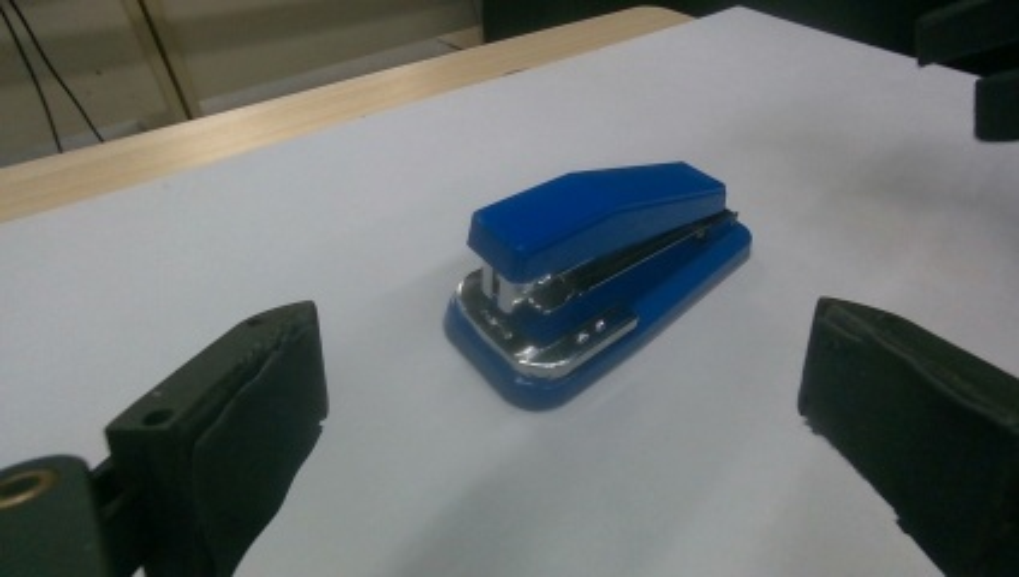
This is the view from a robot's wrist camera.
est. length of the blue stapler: 4.5 inches
